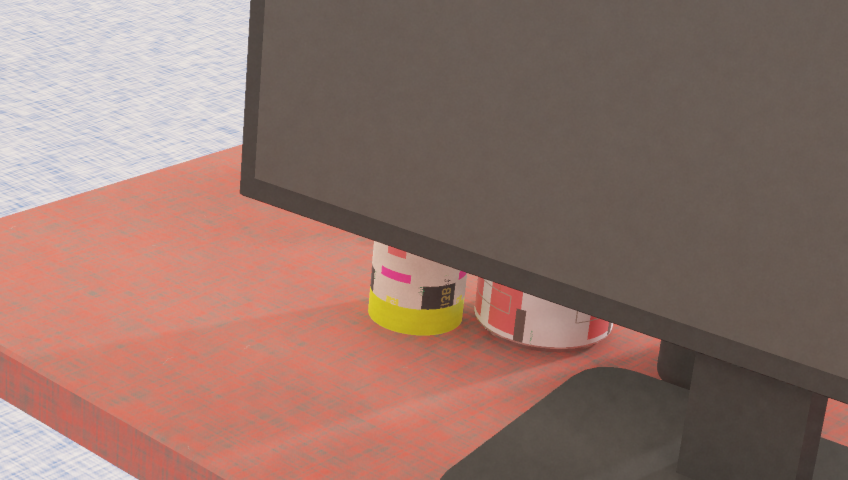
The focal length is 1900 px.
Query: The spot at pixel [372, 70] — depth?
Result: 87.7 cm
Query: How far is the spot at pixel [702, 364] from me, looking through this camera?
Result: 84.1 cm
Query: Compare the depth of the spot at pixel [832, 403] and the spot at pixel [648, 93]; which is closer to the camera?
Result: the spot at pixel [648, 93]
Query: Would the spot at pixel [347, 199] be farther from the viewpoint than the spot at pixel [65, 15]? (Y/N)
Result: N
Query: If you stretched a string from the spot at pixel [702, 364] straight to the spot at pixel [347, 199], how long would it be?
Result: 18.8 cm
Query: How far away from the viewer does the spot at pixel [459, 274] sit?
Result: 98.7 cm
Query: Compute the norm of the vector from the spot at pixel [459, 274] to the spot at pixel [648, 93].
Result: 21.5 cm
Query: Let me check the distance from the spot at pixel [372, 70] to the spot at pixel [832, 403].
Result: 29.4 cm
